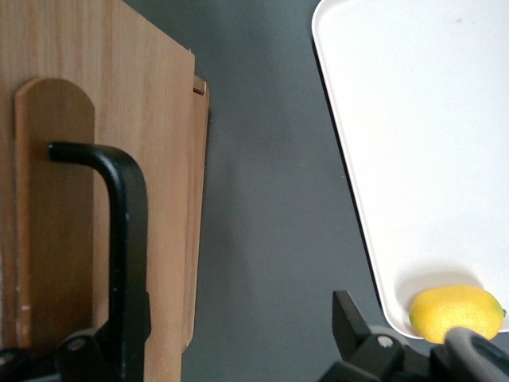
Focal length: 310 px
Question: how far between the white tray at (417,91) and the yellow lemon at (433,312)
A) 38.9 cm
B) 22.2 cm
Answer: B

